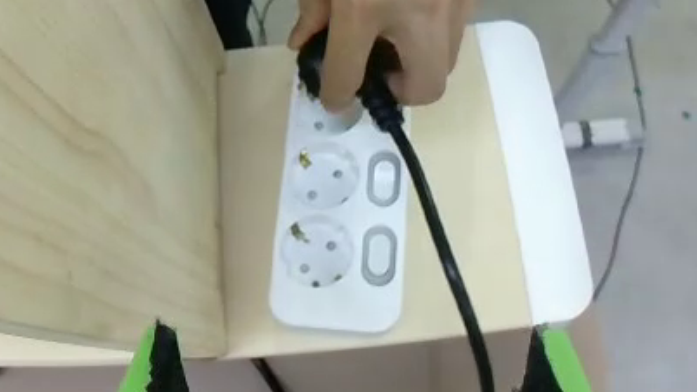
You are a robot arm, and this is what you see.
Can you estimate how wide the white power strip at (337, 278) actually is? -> I'd estimate 2.7 in.
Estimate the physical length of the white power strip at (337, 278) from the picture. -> My estimate is 4.8 in.
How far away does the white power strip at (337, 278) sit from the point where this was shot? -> It's about 12.6 in away.
